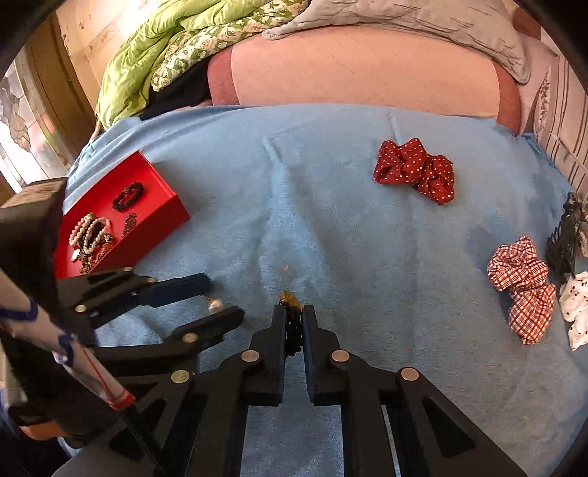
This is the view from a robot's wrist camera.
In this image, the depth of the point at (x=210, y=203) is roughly 9.3 inches.
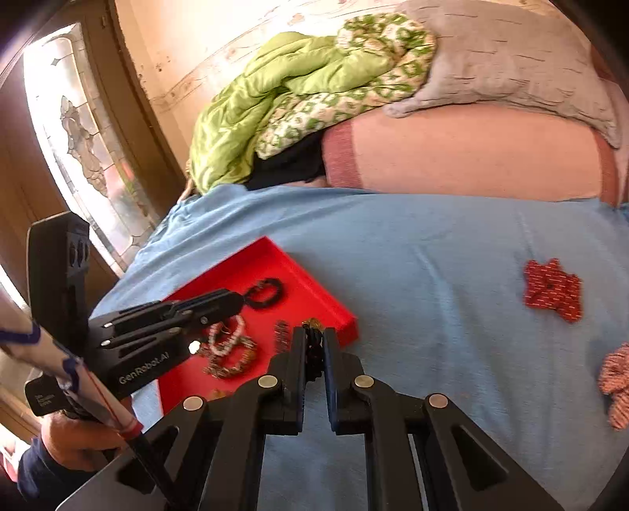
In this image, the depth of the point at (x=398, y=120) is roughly 16.0 inches.
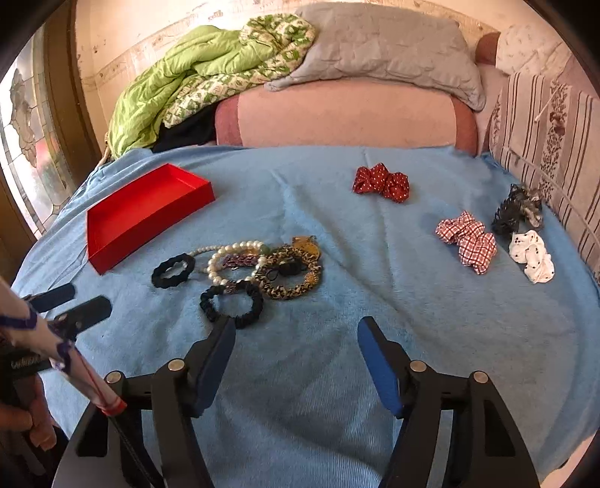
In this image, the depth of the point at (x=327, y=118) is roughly 20.5 inches.
